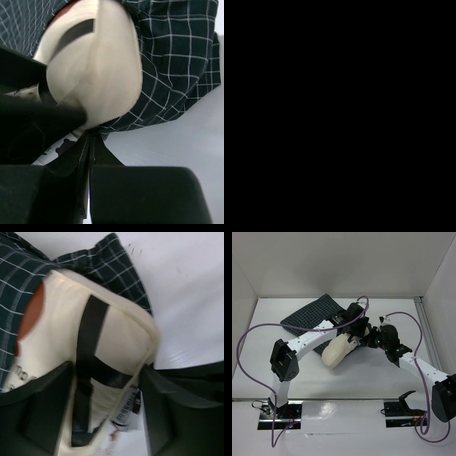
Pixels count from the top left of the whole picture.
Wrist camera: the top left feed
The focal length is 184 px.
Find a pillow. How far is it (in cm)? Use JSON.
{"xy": [99, 65], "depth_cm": 11.8}
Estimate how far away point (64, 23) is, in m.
0.14
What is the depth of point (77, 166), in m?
0.08
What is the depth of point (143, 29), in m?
0.16
